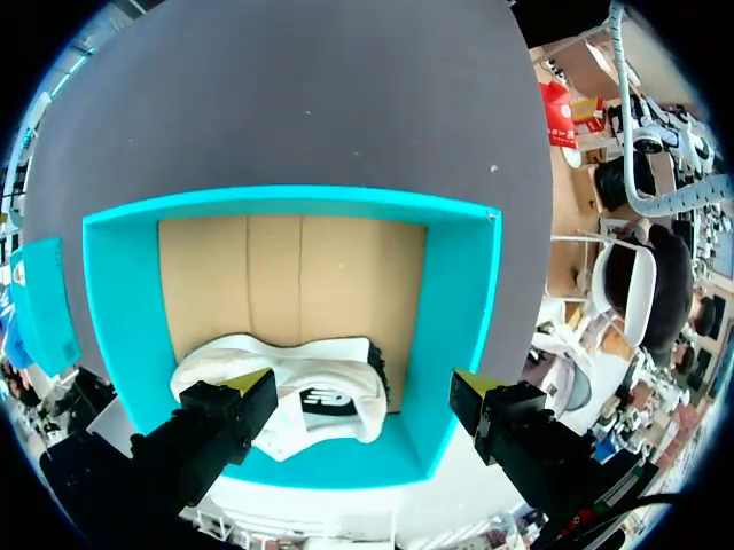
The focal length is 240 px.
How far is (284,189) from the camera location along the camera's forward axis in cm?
13.0

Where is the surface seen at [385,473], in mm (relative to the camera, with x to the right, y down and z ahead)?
(25, 225, 216)

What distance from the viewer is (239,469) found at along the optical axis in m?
0.191

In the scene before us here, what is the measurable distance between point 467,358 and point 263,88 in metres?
0.381

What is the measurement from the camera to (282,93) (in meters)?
0.226

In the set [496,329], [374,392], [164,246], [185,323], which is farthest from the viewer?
[496,329]

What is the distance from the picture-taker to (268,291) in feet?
0.902

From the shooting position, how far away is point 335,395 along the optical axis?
0.852 feet

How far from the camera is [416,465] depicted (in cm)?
22.7

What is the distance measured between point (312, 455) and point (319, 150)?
0.369m

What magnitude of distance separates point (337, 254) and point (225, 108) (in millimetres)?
255

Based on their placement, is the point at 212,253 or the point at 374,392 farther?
the point at 212,253

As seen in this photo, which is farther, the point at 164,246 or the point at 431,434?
the point at 164,246

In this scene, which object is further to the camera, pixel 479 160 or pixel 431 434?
pixel 479 160

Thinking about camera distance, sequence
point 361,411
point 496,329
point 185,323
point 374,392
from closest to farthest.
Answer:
point 361,411 < point 374,392 < point 185,323 < point 496,329

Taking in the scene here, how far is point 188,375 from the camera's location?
227 mm

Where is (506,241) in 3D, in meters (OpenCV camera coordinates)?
(0.202, -0.057, 0.302)

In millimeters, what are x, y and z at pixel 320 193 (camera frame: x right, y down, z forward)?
(-26, -51, 133)

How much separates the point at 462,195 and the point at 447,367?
210mm

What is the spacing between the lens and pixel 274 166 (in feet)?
0.816

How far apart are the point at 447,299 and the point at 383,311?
95 mm

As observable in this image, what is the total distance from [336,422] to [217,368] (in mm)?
150

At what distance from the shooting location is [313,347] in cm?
28.0
